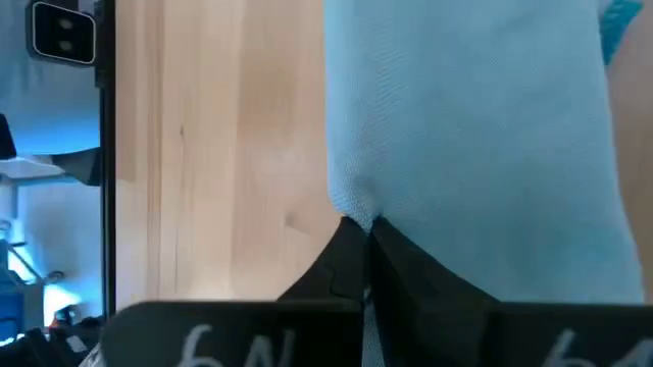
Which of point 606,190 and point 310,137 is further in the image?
point 310,137

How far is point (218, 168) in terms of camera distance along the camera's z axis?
8.52 inches

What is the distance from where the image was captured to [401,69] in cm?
10.8

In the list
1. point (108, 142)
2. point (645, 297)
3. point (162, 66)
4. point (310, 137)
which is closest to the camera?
point (645, 297)

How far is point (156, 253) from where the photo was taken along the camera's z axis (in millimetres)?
268

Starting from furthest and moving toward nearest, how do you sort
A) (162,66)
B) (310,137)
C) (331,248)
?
1. (162,66)
2. (310,137)
3. (331,248)

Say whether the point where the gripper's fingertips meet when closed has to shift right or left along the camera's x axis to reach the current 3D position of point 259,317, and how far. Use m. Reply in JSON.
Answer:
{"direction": "left", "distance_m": 0.017}

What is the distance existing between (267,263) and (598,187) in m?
0.16

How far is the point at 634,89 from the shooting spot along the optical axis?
0.327ft

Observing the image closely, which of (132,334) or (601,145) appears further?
(601,145)

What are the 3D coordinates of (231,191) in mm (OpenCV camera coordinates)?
(-60, 4, 211)

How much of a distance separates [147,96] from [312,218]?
0.19m

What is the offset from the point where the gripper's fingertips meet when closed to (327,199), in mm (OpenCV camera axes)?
(-10, -11, 58)

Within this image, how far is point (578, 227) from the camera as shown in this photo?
0.11m

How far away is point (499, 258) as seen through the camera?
0.373 feet

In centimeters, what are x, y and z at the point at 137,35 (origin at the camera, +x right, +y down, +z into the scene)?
(-15.5, -12.3, 27.1)

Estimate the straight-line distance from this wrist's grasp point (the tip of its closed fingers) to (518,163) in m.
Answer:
0.06

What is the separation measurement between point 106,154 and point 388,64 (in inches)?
12.26

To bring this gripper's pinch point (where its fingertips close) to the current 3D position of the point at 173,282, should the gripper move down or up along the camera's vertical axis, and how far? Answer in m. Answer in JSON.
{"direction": "down", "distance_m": 0.058}

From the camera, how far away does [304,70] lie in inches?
6.78

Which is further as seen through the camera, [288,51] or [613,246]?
[288,51]

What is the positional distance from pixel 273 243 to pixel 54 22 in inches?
12.00

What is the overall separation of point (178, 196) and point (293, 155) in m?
0.12

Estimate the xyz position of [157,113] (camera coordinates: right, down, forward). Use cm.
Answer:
(-13.1, -5.5, 25.7)

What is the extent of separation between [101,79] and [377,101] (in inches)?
12.67

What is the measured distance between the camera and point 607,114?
103 mm

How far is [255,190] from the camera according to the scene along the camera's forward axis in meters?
0.20
